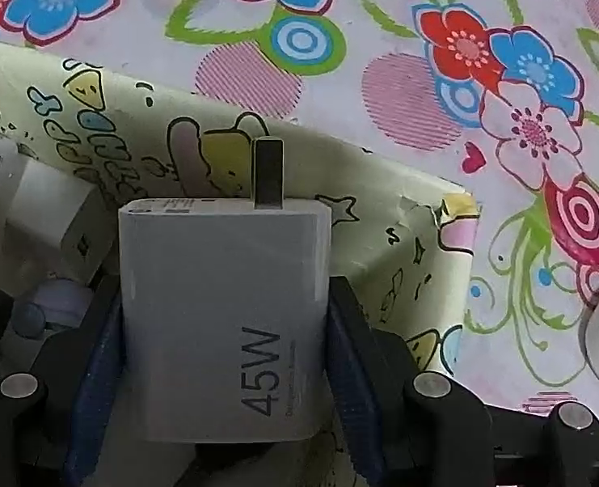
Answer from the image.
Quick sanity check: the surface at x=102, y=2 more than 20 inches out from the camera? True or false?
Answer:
False.
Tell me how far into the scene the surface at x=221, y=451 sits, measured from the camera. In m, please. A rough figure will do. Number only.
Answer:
0.17
